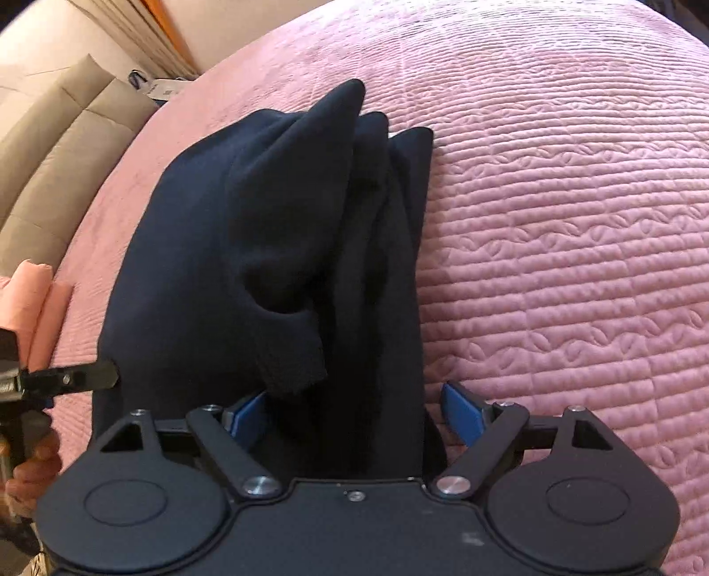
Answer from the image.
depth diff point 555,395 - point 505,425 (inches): 2.4
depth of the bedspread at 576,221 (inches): 6.6
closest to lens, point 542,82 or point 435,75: point 542,82
